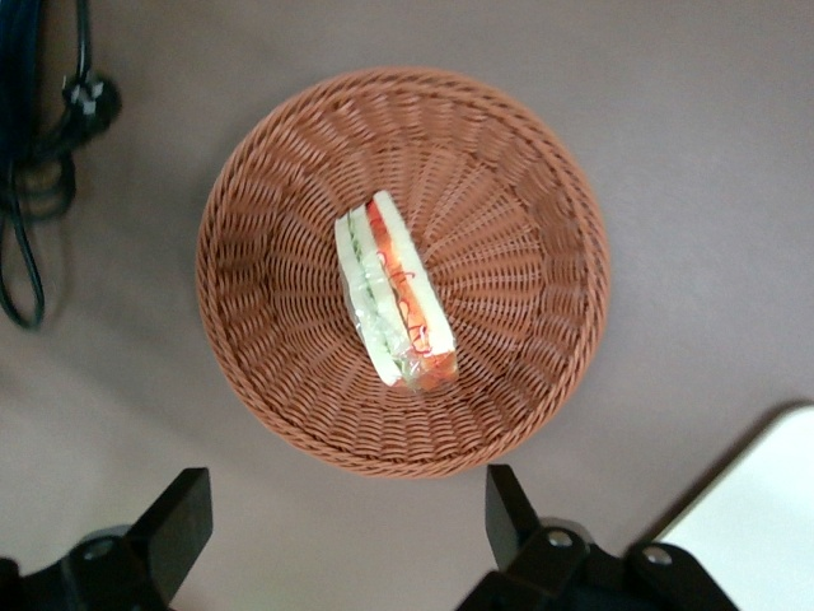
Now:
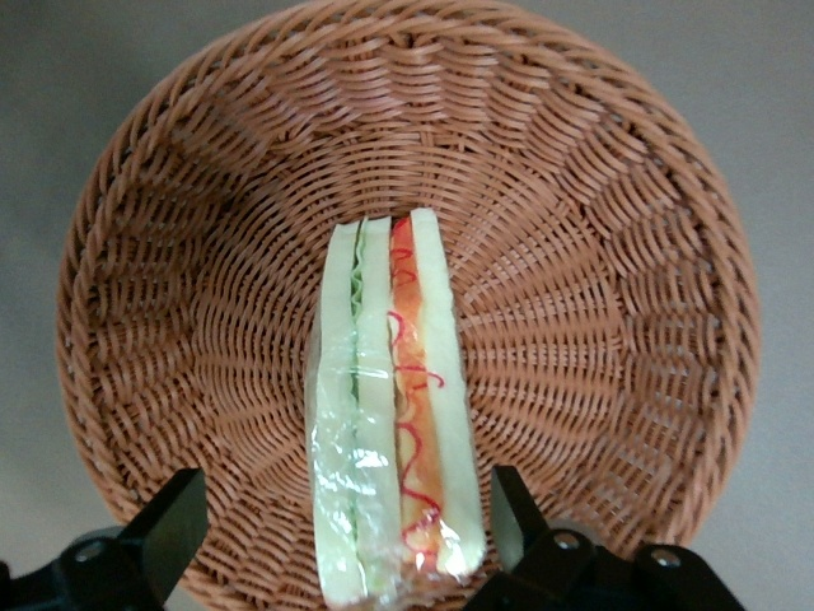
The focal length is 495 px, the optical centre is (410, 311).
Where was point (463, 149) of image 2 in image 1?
[391, 149]
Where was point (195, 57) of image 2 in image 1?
[231, 158]
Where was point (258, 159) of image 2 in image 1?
[278, 201]
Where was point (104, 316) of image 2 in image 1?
[228, 318]
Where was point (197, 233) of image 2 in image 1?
[260, 256]
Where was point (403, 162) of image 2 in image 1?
[360, 170]
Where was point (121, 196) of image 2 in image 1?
[216, 248]
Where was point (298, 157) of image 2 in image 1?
[300, 190]
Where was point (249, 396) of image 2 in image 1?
[323, 341]
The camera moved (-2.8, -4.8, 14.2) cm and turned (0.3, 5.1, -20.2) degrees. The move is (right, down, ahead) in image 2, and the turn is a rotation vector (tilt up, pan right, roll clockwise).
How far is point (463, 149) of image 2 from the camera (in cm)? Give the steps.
In image 1: (391, 149)
Lens distortion: small
Without the rotation = (391, 149) rotated by (-0.3, -5.1, 20.2) degrees = (405, 147)
Shift in x = 405 - 463 = -58 px
Pixels from centre = 405 - 410 = -5 px
Depth = (focal length * move right - pixels from centre * move ahead) / shift = (495 * (-2.8) - (-5) * 14.2) / (-58) = (-1386 - (-71)) / (-58) = -1315 / (-58) = 22.7 cm
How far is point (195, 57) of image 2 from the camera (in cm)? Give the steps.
In image 1: (231, 158)
Lens distortion: small
Without the rotation = (231, 158) rotated by (-0.3, -5.1, 20.2) degrees = (247, 94)
Shift in x = 247 - 195 = 52 px
Pixels from centre = 247 - 410 = -163 px
Depth = (focal length * move right - pixels from centre * move ahead) / shift = (495 * (-2.8) - (-163) * 14.2) / 52 = (-1386 - (-2314.6)) / 52 = 928.6 / 52 = 17.9 cm
